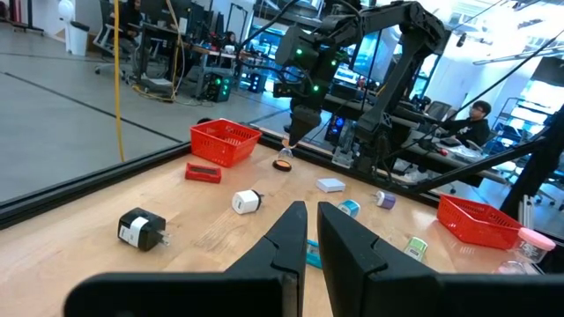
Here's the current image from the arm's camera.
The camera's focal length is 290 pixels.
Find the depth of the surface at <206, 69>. around 4.21 m
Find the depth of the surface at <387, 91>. around 0.71 m
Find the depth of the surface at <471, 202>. around 0.66 m
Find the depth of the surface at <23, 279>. around 0.25 m
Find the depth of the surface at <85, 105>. around 3.09 m
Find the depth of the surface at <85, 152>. around 2.19 m
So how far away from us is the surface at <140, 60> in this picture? around 3.87 m
